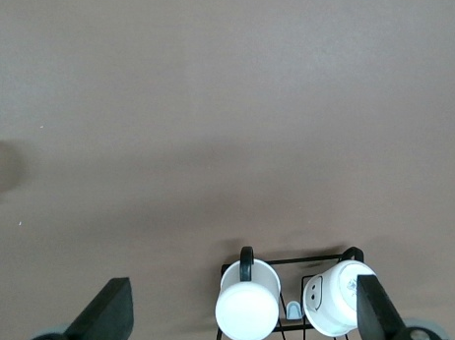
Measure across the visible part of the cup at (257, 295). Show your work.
True size ≈ 7.9 cm
Edges: (220, 293), (278, 297)
Size in the image = √((278 - 220)² + (297 - 293)²) = 58 px
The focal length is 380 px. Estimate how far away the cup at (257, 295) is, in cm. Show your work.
Depth = focal length × true size / size in the image = 380 × 7.9 / 58 = 51.8 cm
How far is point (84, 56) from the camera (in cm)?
60.3
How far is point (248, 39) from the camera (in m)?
0.604
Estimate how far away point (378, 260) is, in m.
0.664
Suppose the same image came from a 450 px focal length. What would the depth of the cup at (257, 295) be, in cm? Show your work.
Depth = focal length × true size / size in the image = 450 × 7.9 / 58 = 61.3 cm
